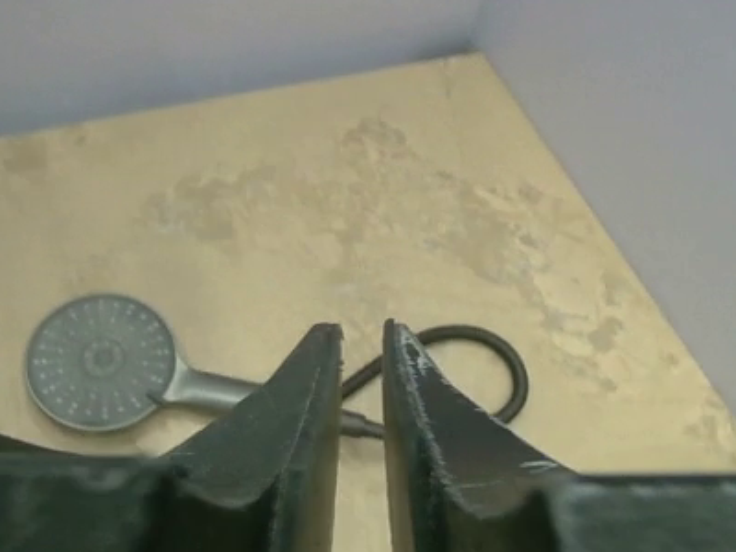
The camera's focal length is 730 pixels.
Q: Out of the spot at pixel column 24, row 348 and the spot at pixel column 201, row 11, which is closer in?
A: The spot at pixel column 24, row 348.
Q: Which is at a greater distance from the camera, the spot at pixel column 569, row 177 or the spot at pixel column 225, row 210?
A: The spot at pixel column 569, row 177.
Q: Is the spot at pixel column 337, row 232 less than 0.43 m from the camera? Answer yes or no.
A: No.
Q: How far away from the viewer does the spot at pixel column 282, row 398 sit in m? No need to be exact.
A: Roughly 0.10 m.
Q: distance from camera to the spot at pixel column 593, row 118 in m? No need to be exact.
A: Roughly 0.77 m.
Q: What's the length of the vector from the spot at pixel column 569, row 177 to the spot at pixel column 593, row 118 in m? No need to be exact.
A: Roughly 0.08 m.
